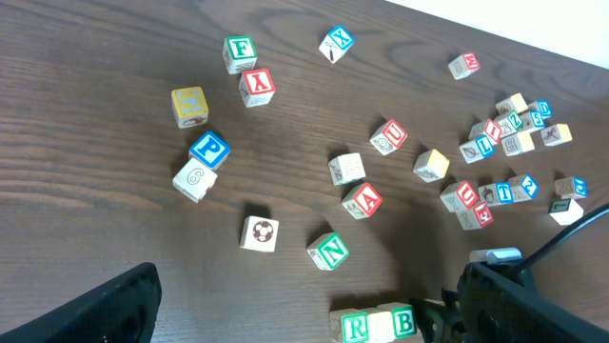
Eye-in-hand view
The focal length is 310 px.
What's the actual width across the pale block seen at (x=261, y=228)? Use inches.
1.3 in
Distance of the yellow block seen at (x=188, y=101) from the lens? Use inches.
12.3 in
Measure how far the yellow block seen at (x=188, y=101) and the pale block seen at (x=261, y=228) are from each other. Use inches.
5.8 in
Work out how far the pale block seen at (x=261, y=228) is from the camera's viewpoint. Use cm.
30.5 cm
